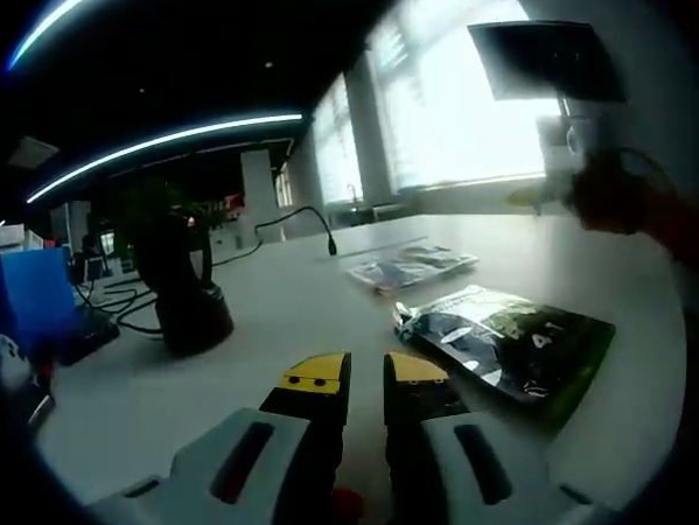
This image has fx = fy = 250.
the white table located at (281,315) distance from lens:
32.3 cm
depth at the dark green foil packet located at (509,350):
12.8 cm
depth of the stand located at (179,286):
21.2 cm
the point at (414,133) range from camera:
182.4 cm
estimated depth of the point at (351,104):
253.2 cm
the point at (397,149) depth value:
210.3 cm
